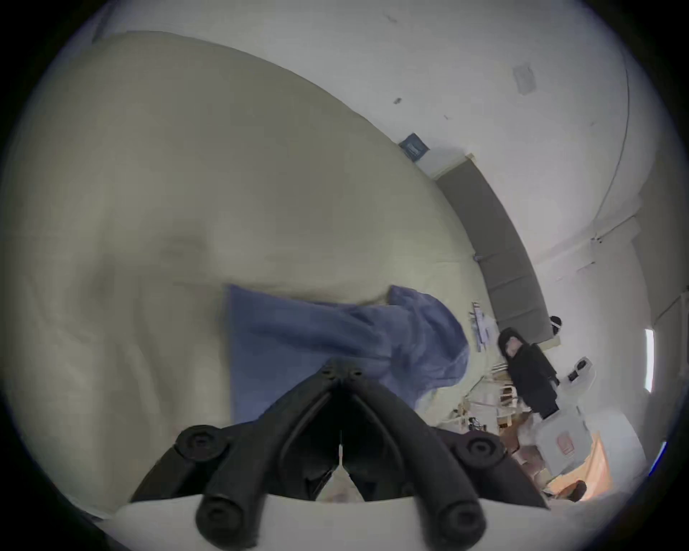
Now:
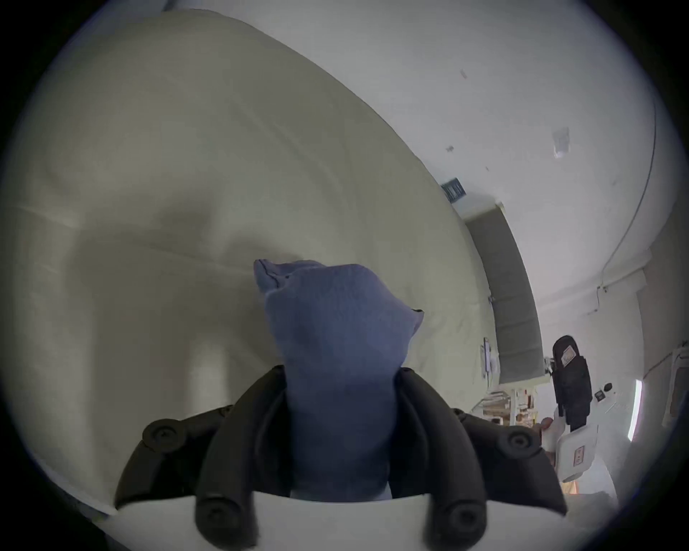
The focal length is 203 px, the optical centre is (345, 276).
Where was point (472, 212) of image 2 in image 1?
[440, 169]
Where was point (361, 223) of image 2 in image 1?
[194, 159]
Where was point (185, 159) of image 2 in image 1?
out of view
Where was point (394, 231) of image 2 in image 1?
[268, 164]
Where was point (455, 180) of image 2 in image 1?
[414, 135]
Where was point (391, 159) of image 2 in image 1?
[300, 106]
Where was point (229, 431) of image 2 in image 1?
on the gripper
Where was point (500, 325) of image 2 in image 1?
[491, 287]
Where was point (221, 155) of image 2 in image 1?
out of view
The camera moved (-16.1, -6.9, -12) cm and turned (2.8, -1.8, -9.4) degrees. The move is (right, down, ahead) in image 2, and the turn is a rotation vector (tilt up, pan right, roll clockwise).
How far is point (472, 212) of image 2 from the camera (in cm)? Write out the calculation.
Same point in image 1: (440, 169)
Lens distortion: too large to triangulate
Depth by eye ≈ 127.6 cm
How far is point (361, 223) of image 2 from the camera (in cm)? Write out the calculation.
Same point in image 1: (194, 159)
Lens distortion: too large to triangulate
Depth by eye ≈ 28.9 cm
